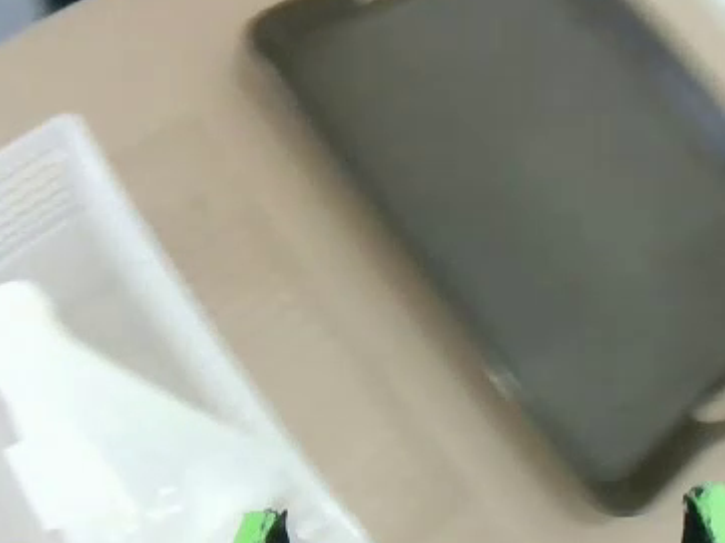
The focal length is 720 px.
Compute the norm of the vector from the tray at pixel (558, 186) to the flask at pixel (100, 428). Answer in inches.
12.7
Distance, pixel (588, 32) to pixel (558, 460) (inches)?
12.9
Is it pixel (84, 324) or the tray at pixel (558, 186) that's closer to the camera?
pixel (84, 324)
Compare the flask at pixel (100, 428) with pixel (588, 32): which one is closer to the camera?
flask at pixel (100, 428)
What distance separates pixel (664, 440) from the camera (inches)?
16.4
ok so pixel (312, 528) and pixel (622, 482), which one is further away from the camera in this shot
pixel (622, 482)
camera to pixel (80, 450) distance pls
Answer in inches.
11.6
